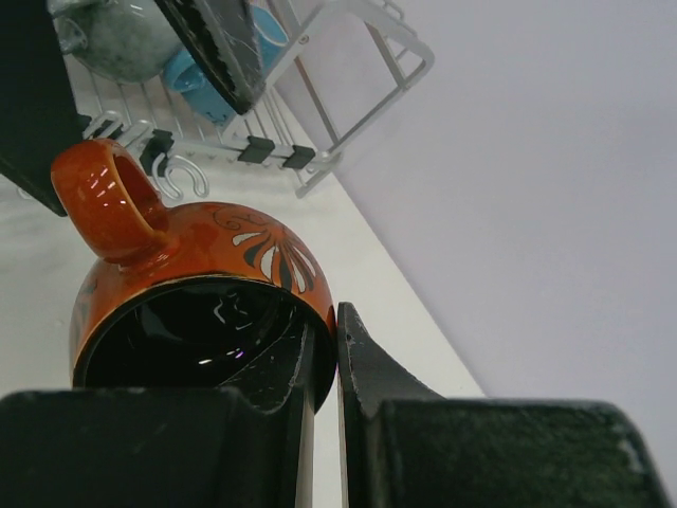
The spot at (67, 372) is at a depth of twenty-eight centimetres.
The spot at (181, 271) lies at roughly ten centimetres from the camera.
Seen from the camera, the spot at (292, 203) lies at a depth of fifty-four centimetres.
